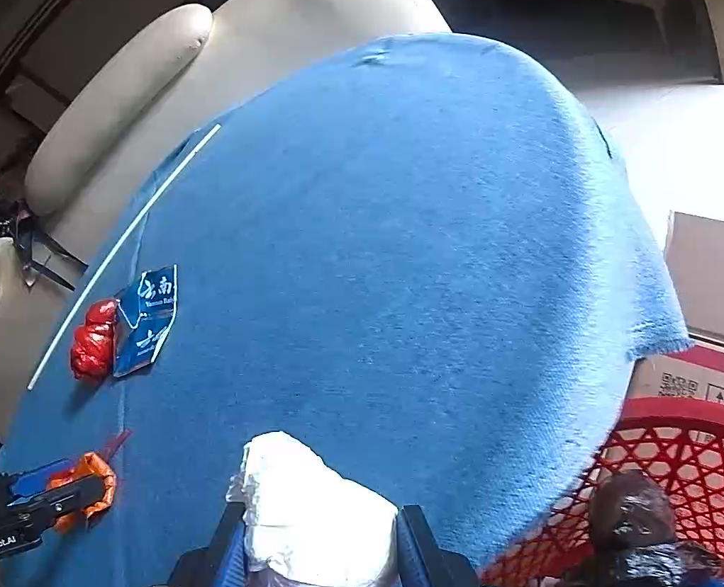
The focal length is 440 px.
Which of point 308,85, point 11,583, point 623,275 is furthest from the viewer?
point 308,85

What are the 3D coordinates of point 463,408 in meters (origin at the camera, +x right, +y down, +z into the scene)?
(0.036, 0.040, 0.148)

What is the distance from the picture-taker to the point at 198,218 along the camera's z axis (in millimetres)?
452

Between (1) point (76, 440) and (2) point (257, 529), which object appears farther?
(1) point (76, 440)

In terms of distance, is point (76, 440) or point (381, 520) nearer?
point (381, 520)

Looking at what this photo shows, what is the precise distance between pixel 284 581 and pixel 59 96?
17.070 ft

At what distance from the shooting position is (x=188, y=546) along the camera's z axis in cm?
17.4

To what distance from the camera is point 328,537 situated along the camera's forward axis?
91mm

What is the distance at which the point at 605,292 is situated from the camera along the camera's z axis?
0.154 m

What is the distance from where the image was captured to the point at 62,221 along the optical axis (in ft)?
2.493

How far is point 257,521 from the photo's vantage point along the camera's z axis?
0.091 m

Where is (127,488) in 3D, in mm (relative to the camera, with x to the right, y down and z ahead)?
(-153, 121, 234)

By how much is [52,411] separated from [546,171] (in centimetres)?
56.0

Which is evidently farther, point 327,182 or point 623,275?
point 327,182

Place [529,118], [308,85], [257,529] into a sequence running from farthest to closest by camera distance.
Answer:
[308,85]
[529,118]
[257,529]

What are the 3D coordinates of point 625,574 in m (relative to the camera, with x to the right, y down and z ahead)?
(0.114, 0.105, 0.128)

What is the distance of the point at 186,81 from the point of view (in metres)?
0.703

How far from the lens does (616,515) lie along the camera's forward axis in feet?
0.491

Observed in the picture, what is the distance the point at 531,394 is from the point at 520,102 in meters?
0.199

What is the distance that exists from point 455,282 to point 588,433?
8.5cm

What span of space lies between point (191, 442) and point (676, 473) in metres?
0.260

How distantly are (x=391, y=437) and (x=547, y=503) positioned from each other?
0.207ft

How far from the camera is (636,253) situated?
0.194 m
